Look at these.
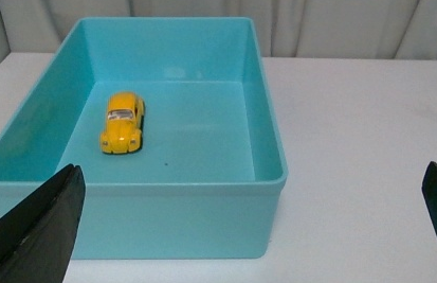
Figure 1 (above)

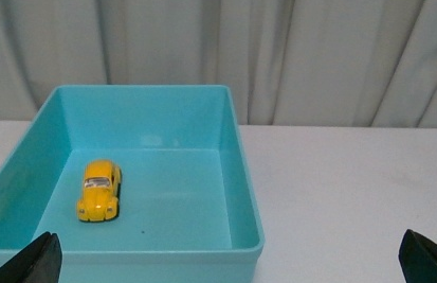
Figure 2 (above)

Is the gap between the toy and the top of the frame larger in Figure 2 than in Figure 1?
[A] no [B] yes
[B] yes
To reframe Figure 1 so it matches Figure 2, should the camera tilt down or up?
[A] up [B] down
[A] up
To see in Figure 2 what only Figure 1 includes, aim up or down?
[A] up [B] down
[B] down
